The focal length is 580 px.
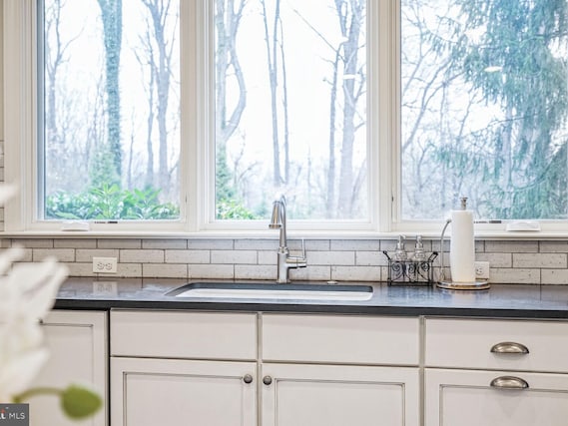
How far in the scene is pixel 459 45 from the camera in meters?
2.70

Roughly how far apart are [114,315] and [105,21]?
157 centimetres

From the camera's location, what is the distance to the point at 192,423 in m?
2.12

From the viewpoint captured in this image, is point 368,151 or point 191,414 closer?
point 191,414

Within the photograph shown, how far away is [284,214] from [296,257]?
207 millimetres

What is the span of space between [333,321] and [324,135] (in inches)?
41.3

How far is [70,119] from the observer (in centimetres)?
294

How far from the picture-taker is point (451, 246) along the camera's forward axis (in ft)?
8.02

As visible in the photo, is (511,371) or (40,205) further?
(40,205)

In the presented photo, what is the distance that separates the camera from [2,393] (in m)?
0.38

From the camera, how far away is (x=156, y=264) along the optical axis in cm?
279

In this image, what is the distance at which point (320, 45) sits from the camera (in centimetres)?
279

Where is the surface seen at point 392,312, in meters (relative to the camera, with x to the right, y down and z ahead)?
(0.37, 0.34, 2.02)

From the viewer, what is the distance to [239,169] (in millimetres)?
2832

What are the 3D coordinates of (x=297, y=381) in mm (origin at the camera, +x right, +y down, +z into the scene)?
(49, 596, 2065)

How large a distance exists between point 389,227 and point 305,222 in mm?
389

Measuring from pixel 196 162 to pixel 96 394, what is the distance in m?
2.43

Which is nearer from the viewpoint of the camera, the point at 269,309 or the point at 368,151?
the point at 269,309

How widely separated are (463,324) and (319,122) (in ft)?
4.00

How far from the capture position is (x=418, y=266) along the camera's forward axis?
2.57 meters

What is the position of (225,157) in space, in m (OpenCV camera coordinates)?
(-0.29, -0.27, 2.84)
